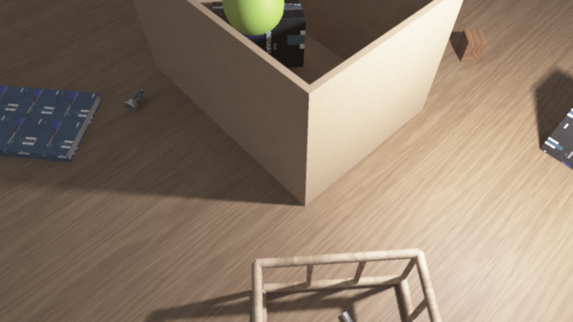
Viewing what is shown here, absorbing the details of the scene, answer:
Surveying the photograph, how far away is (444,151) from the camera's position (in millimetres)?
617

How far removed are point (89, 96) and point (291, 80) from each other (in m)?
0.427

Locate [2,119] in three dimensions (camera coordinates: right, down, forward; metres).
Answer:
(-0.445, -0.065, 0.648)

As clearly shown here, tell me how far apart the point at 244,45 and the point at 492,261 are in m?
0.400

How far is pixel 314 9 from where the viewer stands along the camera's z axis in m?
0.714

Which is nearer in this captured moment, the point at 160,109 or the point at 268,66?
the point at 268,66

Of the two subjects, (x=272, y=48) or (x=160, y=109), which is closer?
(x=272, y=48)

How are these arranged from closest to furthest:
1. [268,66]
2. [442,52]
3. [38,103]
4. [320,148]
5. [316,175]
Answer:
[268,66] → [320,148] → [316,175] → [442,52] → [38,103]

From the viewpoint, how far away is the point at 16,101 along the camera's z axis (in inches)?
26.39

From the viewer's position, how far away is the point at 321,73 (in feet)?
2.340

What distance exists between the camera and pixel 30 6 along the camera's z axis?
84.5 cm

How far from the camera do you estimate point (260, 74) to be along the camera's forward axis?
0.442 metres

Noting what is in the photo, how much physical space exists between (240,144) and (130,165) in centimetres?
16.6

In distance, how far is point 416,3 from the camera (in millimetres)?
548

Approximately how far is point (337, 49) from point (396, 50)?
0.280 meters

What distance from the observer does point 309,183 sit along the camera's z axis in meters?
0.528

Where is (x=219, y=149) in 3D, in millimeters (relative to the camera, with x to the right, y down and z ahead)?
(-102, -17, 627)

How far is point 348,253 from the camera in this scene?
432mm

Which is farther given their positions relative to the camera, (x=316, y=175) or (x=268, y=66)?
(x=316, y=175)

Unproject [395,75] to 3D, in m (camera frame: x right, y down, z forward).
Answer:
(0.132, -0.104, 0.503)

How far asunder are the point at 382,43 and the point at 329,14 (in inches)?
11.56

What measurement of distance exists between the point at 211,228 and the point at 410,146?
31.5 centimetres

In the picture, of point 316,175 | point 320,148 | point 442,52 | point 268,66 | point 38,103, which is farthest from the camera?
point 38,103
